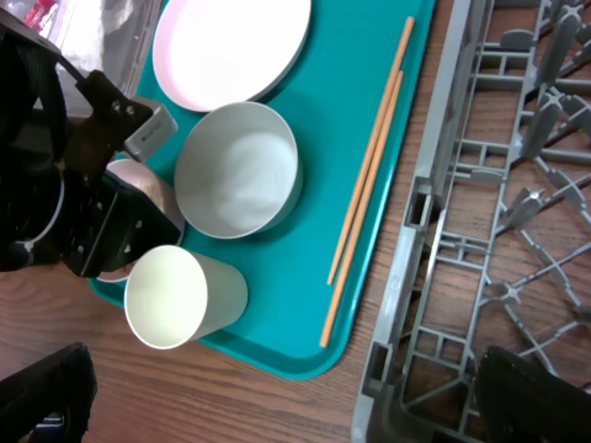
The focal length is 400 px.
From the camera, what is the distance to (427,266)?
299 mm

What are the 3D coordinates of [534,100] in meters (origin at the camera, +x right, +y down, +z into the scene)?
(0.181, -0.092, 0.305)

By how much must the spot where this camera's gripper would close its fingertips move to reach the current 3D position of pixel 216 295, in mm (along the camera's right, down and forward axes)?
(-57, 22, 206)

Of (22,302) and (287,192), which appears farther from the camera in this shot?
(22,302)

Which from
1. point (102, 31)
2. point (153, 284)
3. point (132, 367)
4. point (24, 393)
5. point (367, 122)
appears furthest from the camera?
point (102, 31)

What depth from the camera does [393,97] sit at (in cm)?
33.9

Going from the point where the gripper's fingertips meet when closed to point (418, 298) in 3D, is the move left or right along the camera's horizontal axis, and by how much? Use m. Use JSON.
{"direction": "right", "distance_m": 0.096}

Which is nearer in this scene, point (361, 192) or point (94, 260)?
point (94, 260)

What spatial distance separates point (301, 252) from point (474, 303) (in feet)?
0.467

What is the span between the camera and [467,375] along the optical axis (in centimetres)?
27.8

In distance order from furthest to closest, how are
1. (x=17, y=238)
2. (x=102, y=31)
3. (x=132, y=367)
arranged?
1. (x=102, y=31)
2. (x=132, y=367)
3. (x=17, y=238)

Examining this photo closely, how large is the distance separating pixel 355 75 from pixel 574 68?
16.5cm

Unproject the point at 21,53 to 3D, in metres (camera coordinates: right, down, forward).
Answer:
(-0.135, -0.083, 0.191)

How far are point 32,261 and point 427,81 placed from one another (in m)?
0.458

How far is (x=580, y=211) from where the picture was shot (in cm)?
27.1

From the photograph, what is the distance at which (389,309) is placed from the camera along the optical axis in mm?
221

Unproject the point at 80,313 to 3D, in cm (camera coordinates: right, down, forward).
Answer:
(-24.4, 10.4, 44.4)

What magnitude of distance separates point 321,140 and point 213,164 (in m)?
0.106

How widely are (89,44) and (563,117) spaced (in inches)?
19.28

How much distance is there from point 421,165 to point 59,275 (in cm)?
43.8

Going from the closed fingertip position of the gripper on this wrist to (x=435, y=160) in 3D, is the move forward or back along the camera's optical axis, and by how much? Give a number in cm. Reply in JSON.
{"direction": "forward", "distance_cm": 13.7}

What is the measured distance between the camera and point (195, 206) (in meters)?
0.361

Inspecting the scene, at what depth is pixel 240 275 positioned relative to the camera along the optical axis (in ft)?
1.193

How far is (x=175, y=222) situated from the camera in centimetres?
36.8

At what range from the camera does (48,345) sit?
17.91 inches

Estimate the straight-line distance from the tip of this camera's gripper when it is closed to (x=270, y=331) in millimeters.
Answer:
265
